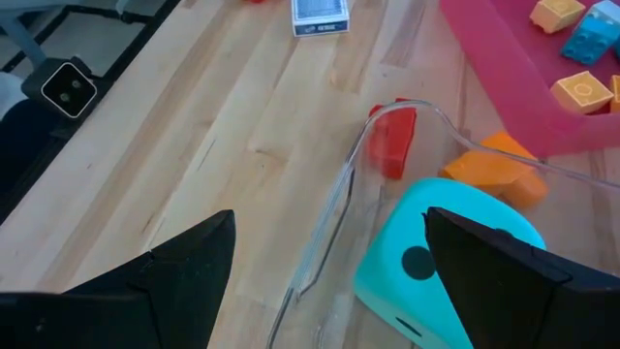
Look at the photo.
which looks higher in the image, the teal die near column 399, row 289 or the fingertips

the fingertips

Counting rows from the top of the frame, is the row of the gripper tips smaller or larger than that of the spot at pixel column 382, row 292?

smaller

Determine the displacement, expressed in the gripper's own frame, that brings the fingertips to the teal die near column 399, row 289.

34 mm right, 52 mm down, 30 mm forward

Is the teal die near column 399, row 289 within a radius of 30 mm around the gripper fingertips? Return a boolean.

false

